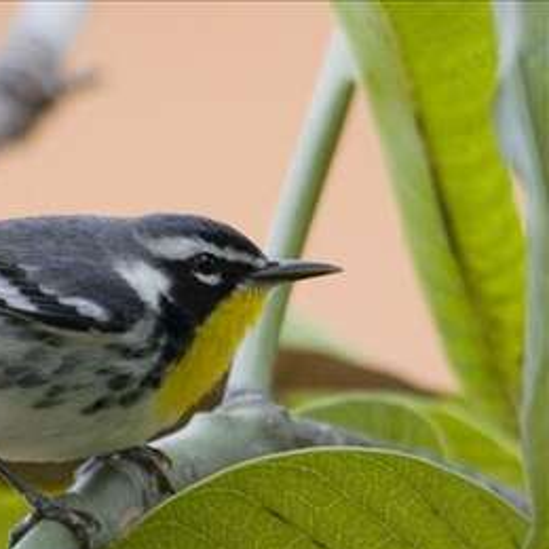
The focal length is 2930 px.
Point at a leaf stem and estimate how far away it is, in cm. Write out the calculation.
Position in the image: (298, 210)
Edges: (243, 391), (341, 36)
Apparent size = √((341 - 243)² + (391 - 36)²) = 368 px
Physical size ≈ 6.2 cm
Distance = focal length · physical size / apparent size = 2930 · 6.2 / 368 = 49.4 cm
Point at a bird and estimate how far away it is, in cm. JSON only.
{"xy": [43, 332], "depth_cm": 58.1}
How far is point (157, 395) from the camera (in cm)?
57.0
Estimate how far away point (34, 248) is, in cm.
60.8
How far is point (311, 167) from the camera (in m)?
0.49
